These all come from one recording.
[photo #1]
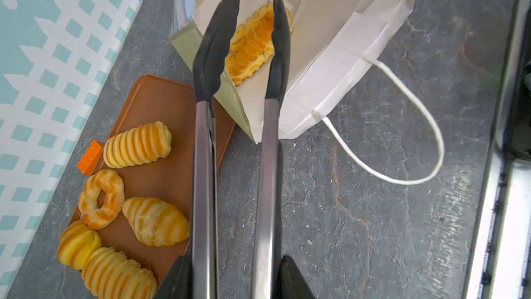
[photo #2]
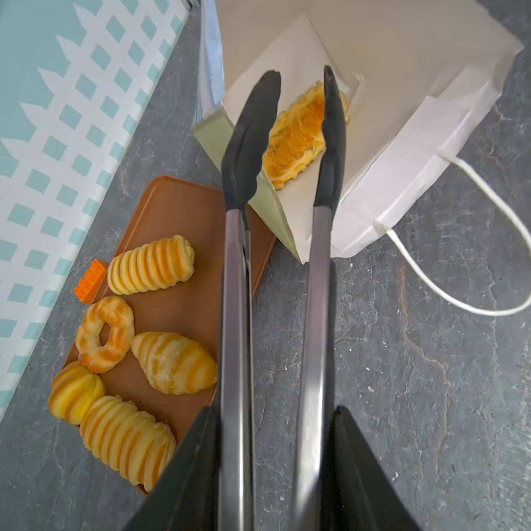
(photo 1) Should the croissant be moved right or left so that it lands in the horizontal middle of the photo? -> Right.
